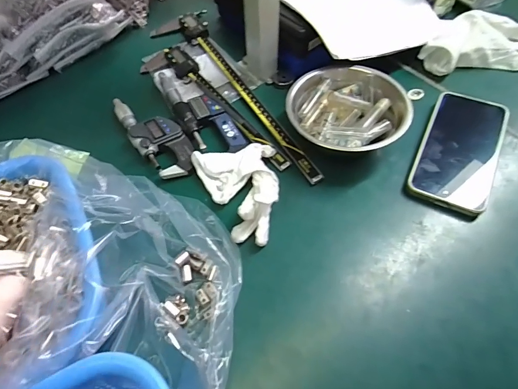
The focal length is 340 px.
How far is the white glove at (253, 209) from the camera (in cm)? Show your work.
Opposite edges: (257, 142), (257, 245)
Physical size ≈ 10.6 cm
Size in pixels = 245 - 142 = 103 px
Distance = focal length · physical size / size in pixels = 340 · 10.6 / 103 = 35.0 cm
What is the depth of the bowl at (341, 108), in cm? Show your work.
Opposite edges: (285, 108), (413, 108)
Physical size ≈ 14.5 cm
Size in pixels = 413 - 285 = 128 px
Distance = focal length · physical size / size in pixels = 340 · 14.5 / 128 = 38.5 cm
